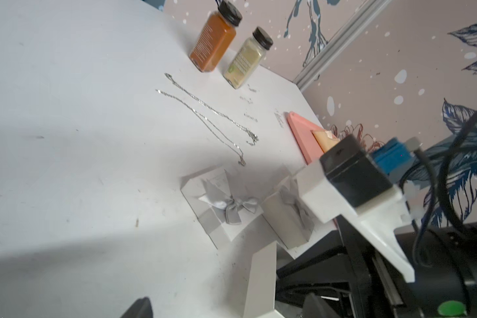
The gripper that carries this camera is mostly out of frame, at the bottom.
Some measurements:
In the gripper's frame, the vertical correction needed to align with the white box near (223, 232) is 5.8 cm down.
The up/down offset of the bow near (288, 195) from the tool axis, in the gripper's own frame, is 6.5 cm down.
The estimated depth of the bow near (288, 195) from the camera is 30.5 cm.
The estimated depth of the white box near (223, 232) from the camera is 22.9 cm.
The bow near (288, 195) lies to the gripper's right.
